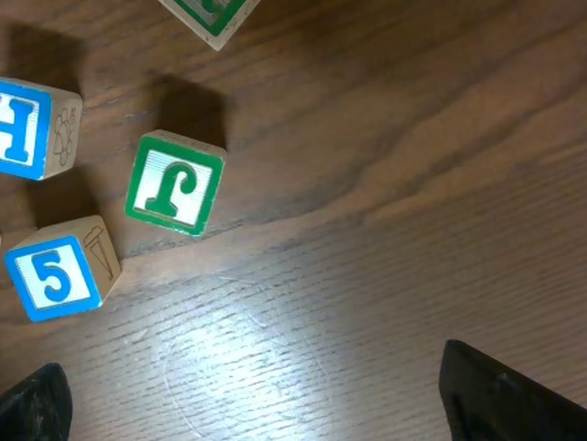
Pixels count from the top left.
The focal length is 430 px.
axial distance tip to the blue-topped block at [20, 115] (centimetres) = 7
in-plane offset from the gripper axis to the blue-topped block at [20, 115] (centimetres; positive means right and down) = -7, -5
